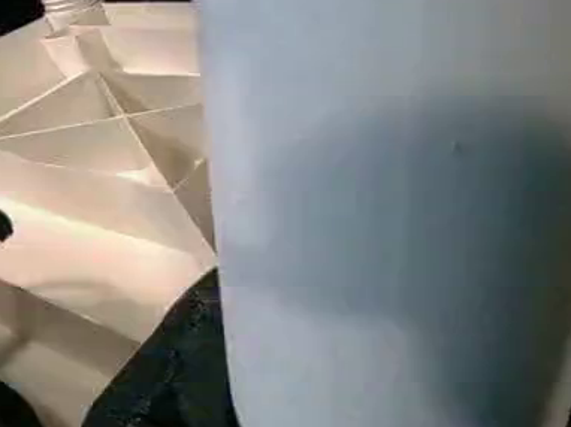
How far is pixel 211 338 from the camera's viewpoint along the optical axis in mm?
76

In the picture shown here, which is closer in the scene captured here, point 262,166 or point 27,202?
point 262,166

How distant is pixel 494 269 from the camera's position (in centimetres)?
5.1

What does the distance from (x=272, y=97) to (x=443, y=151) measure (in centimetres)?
1.5

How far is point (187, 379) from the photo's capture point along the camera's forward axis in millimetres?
70

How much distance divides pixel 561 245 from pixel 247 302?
0.03m

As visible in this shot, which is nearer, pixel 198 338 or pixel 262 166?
pixel 262 166

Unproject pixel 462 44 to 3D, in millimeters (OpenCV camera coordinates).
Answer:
(13, -12, 43)

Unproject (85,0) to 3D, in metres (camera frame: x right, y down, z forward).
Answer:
(-0.193, -0.207, 0.603)

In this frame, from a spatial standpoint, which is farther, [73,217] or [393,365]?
[73,217]

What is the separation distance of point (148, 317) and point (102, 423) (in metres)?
0.23

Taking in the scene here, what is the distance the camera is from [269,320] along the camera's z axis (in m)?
0.06

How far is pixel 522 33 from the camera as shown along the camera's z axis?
43mm

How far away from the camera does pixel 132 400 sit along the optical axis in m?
0.07

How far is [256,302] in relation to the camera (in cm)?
6.1

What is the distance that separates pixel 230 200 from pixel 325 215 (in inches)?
0.48

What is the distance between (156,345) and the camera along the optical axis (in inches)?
2.99

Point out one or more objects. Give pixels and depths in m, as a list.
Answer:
- leg (408, 208): 0.049 m
